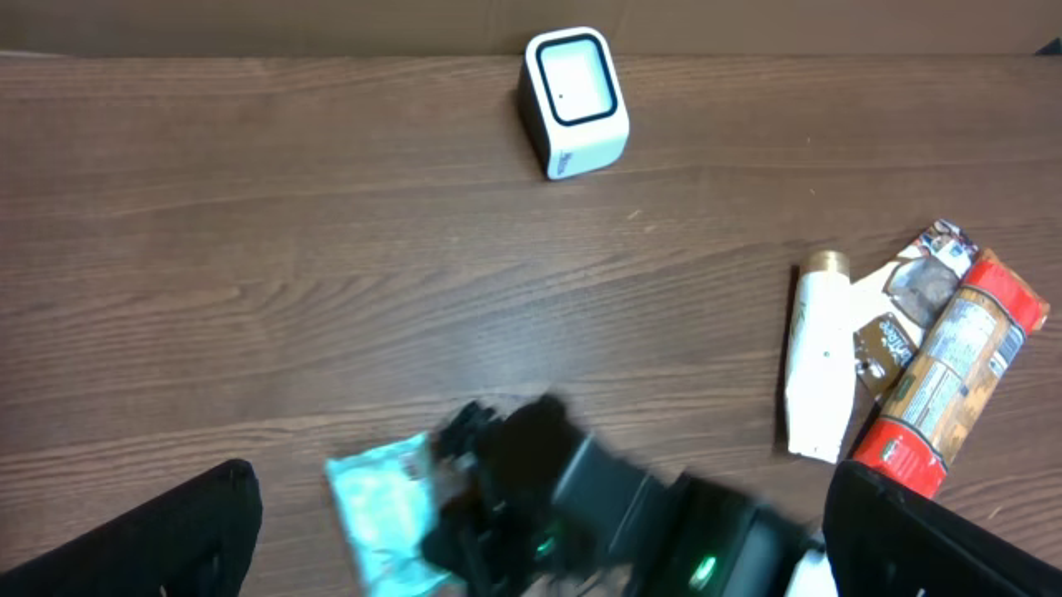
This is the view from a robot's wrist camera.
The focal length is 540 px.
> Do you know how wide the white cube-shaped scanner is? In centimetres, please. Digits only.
10.1
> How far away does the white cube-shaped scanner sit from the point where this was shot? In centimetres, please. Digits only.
52.6
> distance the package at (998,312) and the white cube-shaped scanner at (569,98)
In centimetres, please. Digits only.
50.3
